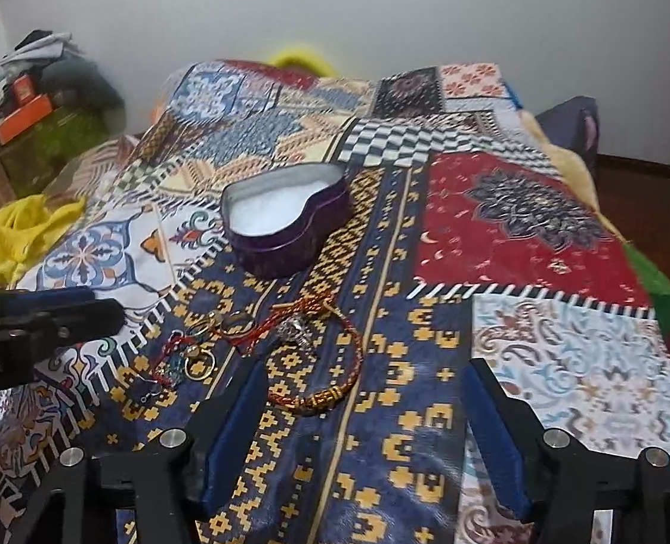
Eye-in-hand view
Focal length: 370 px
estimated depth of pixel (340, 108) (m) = 0.632
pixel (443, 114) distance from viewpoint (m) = 0.593
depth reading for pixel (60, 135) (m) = 1.211
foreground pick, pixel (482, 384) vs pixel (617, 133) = pixel (482, 384)
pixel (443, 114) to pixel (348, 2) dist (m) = 0.894
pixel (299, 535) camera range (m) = 0.111
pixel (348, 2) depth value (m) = 1.100
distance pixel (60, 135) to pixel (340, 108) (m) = 1.391
